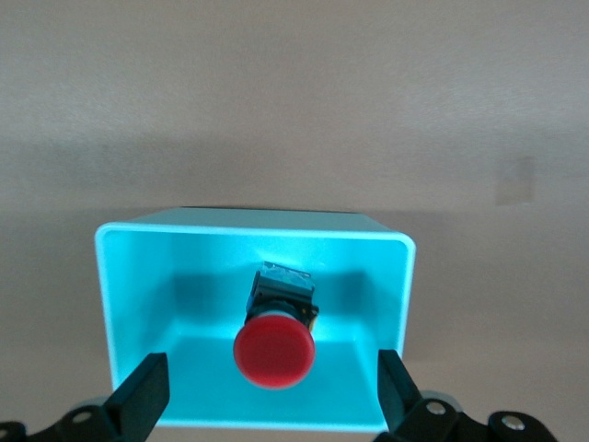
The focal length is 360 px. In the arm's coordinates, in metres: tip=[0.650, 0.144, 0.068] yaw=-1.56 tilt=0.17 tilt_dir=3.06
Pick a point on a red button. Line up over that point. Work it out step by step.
Red button: at (274, 348)
Going straight down, the gripper lands at: (274, 359)
Offset right in the image: about 0.000 m
Offset up in the image: about 0.010 m
Image right, in the arm's axes = (cos(yaw), sin(yaw)) = (cos(-1.56), sin(-1.56)) = (0.011, -1.000)
Image up, in the arm's axes = (-sin(yaw), cos(yaw)) = (1.000, 0.011)
Move = offset right * image right + offset up * image up = 0.000 * (0.011, -1.000) + 0.010 * (1.000, 0.011) = (0.010, 0.000) m
Target = tip + move = (0.650, 0.144) + (0.010, 0.000) = (0.660, 0.144) m
Length of the move = sqrt(0.010^2 + 0.000^2) = 0.010 m
Lined up to begin with (within 0.02 m)? 0.010 < 0.02, so yes
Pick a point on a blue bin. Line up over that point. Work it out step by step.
Blue bin: at (115, 305)
Going straight down, the gripper lands at: (274, 359)
Offset right in the image: about -0.076 m
Offset up in the image: about 0.025 m
Image right, in the arm's axes = (cos(yaw), sin(yaw)) = (cos(-1.56), sin(-1.56)) = (0.011, -1.000)
Image up, in the arm's axes = (-sin(yaw), cos(yaw)) = (1.000, 0.011)
Move = offset right * image right + offset up * image up = -0.076 * (0.011, -1.000) + 0.025 * (1.000, 0.011) = (0.024, 0.076) m
Target = tip + move = (0.650, 0.144) + (0.024, 0.076) = (0.674, 0.220) m
Length of the move = sqrt(0.024^2 + 0.076^2) = 0.080 m
Lined up to begin with (within 0.02 m)? 0.080 >= 0.02, so no
